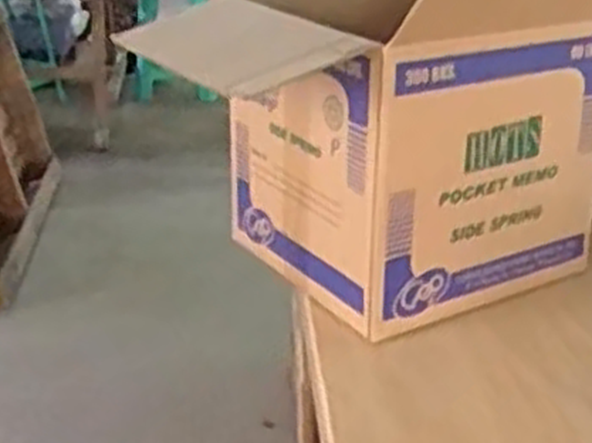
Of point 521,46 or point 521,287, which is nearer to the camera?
point 521,46

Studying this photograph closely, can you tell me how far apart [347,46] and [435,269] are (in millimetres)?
258

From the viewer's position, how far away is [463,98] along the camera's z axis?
0.911 meters

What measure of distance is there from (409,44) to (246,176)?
343 millimetres

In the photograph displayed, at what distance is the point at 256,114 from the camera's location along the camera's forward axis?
1.084 metres

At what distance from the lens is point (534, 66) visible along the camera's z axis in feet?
3.132

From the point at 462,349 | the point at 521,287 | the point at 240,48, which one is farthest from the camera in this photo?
the point at 521,287

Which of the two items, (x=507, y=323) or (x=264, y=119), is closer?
(x=507, y=323)

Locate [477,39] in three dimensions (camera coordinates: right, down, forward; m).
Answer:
(0.169, -0.170, 0.881)

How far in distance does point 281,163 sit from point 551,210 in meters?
0.302

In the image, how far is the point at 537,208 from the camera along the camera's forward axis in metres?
1.027

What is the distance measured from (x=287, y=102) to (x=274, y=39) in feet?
0.544

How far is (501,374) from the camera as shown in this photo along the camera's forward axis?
0.874 metres

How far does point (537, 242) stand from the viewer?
41.17 inches

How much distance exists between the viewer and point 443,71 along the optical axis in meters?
0.881

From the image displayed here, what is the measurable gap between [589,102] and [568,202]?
115mm

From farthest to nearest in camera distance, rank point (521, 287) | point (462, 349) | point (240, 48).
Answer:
point (521, 287)
point (462, 349)
point (240, 48)

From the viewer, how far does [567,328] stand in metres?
0.968

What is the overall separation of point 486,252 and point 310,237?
0.189 m

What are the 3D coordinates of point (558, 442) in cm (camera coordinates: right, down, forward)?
(21.5, 18.1, 78.1)

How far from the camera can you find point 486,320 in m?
0.976

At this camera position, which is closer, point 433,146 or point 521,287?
point 433,146

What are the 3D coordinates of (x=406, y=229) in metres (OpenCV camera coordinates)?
(0.106, 0.008, 0.920)
